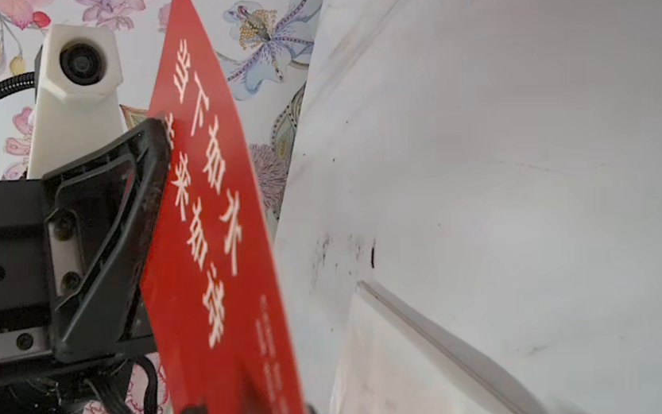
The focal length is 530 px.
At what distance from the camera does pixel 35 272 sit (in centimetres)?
18.3

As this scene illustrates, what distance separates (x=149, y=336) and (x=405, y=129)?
24.3 centimetres

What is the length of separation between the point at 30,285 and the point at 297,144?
18.36 inches

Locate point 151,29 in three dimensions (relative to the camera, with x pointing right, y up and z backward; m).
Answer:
(-0.231, 0.213, -0.637)

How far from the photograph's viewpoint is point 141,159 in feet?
0.494

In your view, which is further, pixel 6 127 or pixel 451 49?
pixel 6 127

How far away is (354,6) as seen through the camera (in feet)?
1.727

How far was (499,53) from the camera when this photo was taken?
294mm

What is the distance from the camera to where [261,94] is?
69.6 centimetres

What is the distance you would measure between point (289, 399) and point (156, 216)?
0.281 ft

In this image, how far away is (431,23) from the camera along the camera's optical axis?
1.207 ft

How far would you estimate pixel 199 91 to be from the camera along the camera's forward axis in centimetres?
11.9

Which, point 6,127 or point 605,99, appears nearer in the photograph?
point 605,99

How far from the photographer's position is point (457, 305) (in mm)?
294

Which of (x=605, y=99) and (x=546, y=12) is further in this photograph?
(x=546, y=12)

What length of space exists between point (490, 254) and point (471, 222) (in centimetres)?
2.3

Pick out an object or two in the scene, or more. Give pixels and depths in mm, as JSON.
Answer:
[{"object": "card", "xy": [221, 205], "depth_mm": 107}]

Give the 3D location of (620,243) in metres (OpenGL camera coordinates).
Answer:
(0.100, -0.010, -0.212)
